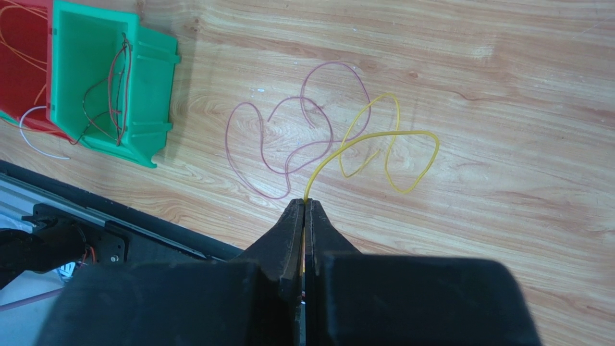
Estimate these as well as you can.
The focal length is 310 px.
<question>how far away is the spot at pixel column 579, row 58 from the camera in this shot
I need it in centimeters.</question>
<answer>28.1 centimeters.</answer>
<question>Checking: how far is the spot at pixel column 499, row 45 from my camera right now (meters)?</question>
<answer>0.298 meters.</answer>
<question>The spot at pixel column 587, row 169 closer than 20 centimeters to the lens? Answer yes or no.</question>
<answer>No.</answer>
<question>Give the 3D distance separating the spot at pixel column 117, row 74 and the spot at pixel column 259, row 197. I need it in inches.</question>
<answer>10.6 inches.</answer>
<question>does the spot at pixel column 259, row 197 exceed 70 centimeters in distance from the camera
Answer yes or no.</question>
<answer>No.</answer>
